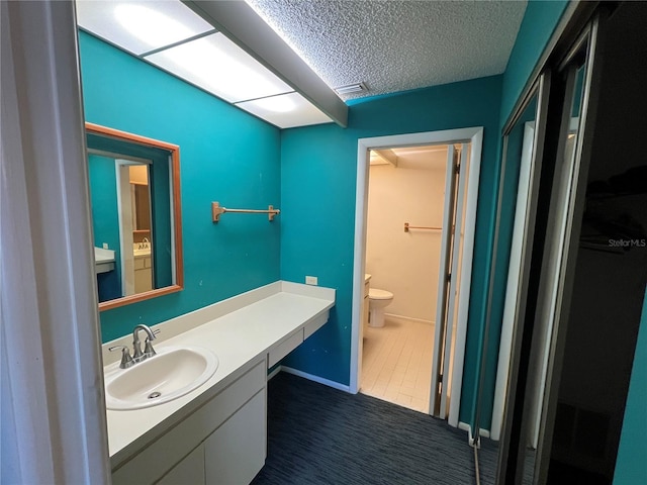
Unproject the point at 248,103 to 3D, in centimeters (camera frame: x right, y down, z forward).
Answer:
(-52, -96, 190)

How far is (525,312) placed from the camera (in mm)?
1012

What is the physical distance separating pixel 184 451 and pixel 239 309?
1.05 m

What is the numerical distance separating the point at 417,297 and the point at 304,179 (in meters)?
2.55

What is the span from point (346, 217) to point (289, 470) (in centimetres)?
171

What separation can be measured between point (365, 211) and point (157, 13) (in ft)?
5.26

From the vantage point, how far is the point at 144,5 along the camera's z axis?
103 cm

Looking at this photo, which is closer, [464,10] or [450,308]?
[464,10]

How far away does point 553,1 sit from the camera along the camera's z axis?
0.79 metres

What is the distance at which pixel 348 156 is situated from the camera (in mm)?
2180

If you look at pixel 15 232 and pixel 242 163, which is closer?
pixel 15 232

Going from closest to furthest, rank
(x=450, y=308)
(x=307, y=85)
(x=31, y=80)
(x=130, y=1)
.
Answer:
(x=31, y=80)
(x=130, y=1)
(x=307, y=85)
(x=450, y=308)

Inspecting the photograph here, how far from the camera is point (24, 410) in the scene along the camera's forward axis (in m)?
0.34

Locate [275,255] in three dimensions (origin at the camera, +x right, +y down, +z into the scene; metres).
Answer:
(-0.44, 0.11, 2.49)

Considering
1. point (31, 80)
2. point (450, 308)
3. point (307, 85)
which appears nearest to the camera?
point (31, 80)

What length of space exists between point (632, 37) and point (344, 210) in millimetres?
1730

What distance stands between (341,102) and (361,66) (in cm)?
42

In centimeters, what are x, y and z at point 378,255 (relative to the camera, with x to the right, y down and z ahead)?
(83, 19, 414)

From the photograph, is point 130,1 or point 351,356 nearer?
point 130,1

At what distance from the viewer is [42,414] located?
0.35 meters

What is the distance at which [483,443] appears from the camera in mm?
1615

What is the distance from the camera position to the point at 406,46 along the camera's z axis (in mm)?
1409

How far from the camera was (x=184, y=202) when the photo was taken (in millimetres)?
1661
